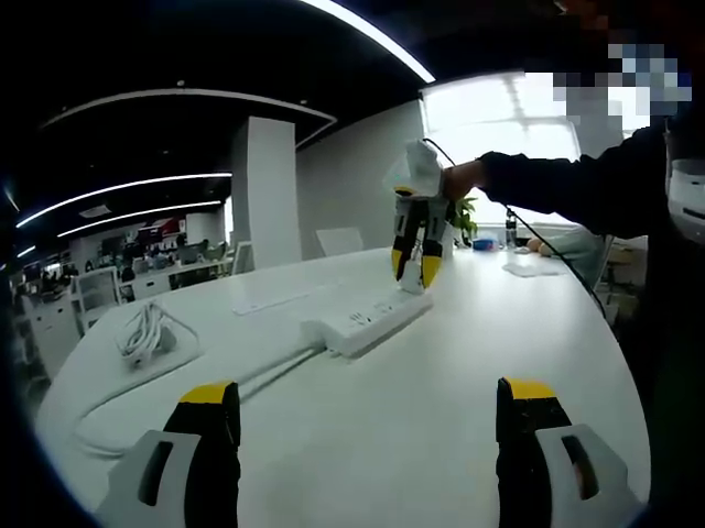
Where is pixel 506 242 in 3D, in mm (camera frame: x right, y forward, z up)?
(871, 1204, 203)

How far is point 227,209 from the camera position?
15.158 ft

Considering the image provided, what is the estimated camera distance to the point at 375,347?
26.2 centimetres

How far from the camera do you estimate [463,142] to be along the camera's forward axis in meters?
2.006

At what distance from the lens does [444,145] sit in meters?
2.153

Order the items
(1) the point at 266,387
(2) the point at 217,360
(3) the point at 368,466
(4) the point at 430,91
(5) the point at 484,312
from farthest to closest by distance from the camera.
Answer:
(4) the point at 430,91
(5) the point at 484,312
(2) the point at 217,360
(1) the point at 266,387
(3) the point at 368,466

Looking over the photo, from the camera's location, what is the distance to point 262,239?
254.0cm

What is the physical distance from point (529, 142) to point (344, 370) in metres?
2.535

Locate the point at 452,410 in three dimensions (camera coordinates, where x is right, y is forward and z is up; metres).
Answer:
(0.068, 0.145, -0.102)

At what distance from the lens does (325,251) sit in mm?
1482

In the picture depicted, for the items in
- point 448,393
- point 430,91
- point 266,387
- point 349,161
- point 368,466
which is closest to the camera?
point 368,466

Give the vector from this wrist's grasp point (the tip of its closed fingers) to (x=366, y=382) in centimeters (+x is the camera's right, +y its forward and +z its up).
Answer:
(0.6, 7.2, -4.6)

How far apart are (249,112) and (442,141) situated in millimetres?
2414

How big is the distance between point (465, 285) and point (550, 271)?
13.12 inches

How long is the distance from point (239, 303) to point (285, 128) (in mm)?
2913

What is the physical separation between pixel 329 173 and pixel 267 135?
1.191 m

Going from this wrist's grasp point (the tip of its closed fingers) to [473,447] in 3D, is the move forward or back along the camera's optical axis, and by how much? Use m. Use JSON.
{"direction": "back", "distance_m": 0.019}

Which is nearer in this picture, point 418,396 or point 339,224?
point 418,396

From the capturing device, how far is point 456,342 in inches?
9.78

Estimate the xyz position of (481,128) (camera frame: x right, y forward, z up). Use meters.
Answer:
(1.245, 1.817, 1.538)

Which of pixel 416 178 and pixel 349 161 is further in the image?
pixel 349 161

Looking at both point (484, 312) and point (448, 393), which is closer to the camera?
point (448, 393)

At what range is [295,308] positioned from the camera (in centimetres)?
42.3

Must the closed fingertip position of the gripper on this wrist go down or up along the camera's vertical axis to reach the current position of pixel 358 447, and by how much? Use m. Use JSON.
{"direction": "down", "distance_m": 0.061}

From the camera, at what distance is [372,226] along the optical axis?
2985 millimetres

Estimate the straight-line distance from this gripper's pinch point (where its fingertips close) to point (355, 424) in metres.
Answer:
0.060

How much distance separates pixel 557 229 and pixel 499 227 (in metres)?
0.627
